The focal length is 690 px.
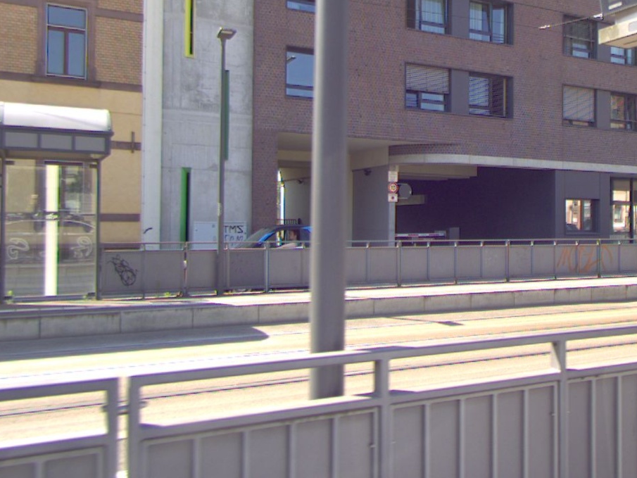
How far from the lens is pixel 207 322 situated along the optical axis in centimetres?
1096

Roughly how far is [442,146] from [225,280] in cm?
1485

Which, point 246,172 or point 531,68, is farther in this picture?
point 531,68

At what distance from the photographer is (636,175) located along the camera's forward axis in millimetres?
32545

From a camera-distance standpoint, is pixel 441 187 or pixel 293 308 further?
pixel 441 187

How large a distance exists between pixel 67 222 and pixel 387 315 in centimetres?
1322

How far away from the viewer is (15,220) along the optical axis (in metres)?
21.3

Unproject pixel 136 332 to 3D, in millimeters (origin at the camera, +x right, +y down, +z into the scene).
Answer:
(-2496, 1257, 10392)

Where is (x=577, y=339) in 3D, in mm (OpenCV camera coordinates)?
(3517, 1333, 9068)

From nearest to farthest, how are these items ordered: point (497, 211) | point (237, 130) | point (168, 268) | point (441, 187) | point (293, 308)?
1. point (293, 308)
2. point (168, 268)
3. point (237, 130)
4. point (497, 211)
5. point (441, 187)

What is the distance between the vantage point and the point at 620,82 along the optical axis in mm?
29238

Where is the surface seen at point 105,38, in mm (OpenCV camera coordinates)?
(-6248, -5798, 21888)

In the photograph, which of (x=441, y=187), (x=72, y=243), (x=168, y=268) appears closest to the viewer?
(x=168, y=268)

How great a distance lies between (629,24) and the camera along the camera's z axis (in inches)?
172

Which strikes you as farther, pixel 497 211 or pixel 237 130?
pixel 497 211

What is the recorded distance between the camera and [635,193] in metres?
32.5

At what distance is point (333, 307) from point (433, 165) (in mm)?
22140

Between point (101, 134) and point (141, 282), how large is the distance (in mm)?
3015

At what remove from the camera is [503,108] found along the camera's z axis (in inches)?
1078

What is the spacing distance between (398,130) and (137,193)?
924 cm

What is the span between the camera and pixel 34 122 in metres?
10.6

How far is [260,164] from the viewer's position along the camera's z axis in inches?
927

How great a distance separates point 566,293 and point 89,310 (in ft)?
28.8
